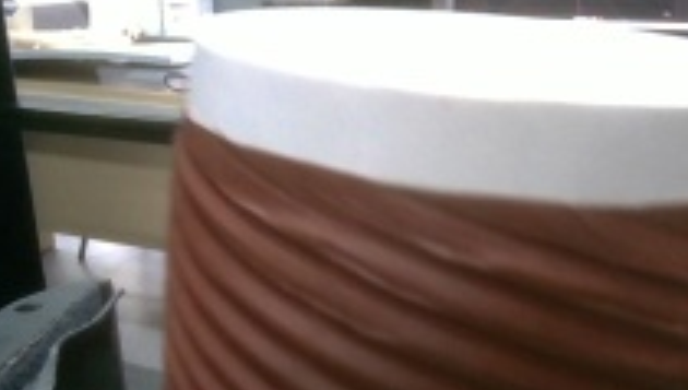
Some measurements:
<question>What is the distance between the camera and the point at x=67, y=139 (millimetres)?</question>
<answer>1817</answer>
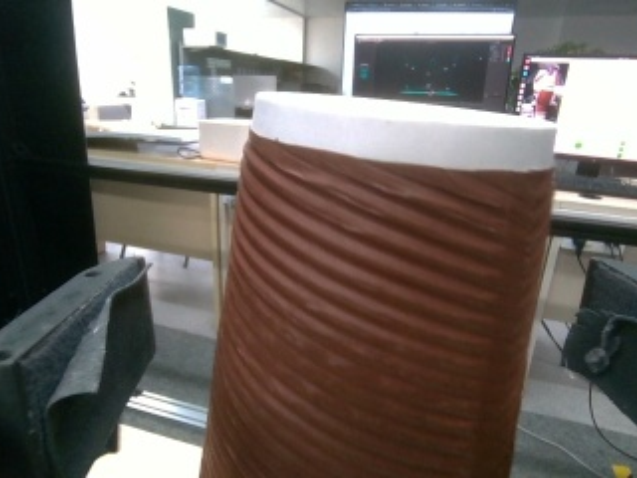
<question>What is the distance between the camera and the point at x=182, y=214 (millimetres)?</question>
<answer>1716</answer>
